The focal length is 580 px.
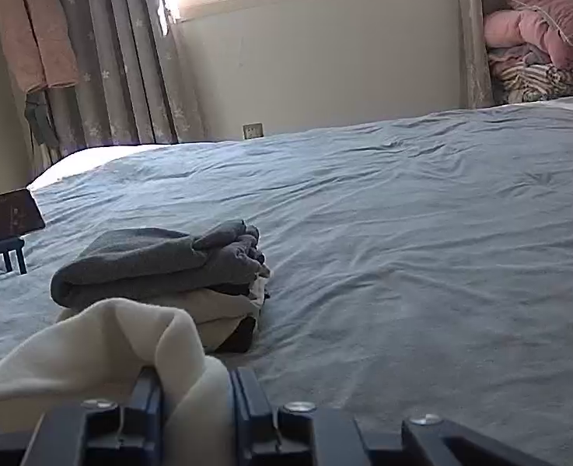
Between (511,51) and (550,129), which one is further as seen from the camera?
(511,51)

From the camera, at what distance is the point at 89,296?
0.479 m

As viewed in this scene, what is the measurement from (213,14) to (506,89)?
4.166ft

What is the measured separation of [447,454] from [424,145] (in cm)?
113.5

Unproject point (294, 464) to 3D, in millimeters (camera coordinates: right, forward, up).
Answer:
(2, 90, -38)

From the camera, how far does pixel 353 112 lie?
2471 millimetres

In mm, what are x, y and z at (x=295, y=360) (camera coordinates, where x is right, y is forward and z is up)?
(9, 463, -103)

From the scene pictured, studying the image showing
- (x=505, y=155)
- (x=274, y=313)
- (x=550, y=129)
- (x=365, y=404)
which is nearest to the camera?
(x=365, y=404)

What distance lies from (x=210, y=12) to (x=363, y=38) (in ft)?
2.183

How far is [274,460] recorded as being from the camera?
0.294ft

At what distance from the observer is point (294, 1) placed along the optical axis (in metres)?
2.350

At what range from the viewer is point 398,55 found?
2393 millimetres

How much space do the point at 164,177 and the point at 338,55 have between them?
144.7cm

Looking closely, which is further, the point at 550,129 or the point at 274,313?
the point at 550,129

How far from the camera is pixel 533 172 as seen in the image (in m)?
0.871

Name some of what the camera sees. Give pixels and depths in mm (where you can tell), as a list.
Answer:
- blue stand (1, 250): 754 mm
- cream garment (111, 345)
- grey bed (501, 268): 569 mm

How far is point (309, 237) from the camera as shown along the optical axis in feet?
2.414

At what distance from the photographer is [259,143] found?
4.651ft
